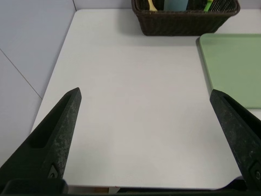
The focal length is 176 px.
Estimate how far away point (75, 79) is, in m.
0.475
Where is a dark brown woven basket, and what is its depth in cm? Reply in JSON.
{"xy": [185, 22], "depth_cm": 49.8}
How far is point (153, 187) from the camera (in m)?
0.322
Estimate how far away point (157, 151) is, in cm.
36.0
